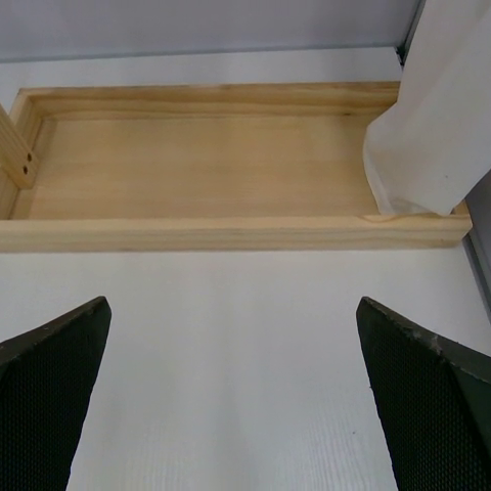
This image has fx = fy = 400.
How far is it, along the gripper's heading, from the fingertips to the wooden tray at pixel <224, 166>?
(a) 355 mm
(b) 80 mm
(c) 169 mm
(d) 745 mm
a
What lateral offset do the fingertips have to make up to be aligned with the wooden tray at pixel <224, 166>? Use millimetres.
18 mm to the left
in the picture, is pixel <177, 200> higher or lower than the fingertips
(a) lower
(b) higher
b
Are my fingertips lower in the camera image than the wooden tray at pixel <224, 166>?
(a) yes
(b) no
a
